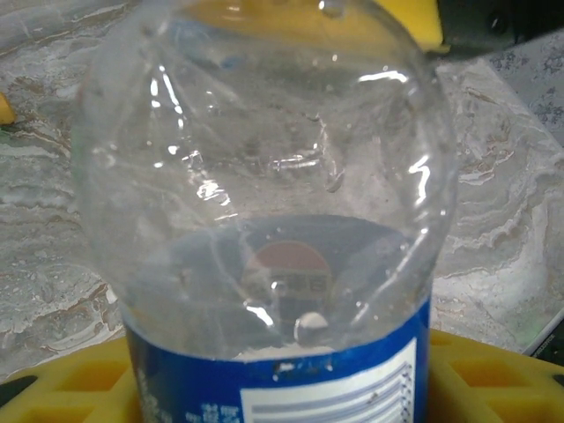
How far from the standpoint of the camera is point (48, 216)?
323 millimetres

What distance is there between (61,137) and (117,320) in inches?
7.65

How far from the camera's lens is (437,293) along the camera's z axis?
0.384 meters

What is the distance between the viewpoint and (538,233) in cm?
43.8

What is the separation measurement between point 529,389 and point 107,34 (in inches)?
18.91

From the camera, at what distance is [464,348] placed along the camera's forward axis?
72 millimetres

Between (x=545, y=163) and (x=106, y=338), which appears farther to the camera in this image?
(x=545, y=163)

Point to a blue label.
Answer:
(204,392)

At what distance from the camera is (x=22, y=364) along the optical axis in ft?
0.931

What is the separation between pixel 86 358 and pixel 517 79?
702 millimetres

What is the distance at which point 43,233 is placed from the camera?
0.318 metres

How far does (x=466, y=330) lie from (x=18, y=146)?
0.503 metres

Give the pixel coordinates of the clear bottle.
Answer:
[263, 159]

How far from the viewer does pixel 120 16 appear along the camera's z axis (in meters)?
0.407

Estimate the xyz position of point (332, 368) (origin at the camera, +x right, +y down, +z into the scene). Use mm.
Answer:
(5, 16, 35)

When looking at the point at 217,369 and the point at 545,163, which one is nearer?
the point at 217,369

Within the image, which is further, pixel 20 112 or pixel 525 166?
pixel 525 166

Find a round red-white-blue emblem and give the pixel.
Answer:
(287, 273)

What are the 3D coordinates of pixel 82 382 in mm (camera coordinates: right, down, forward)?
(-40, 34, 68)

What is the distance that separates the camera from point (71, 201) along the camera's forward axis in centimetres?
33.1
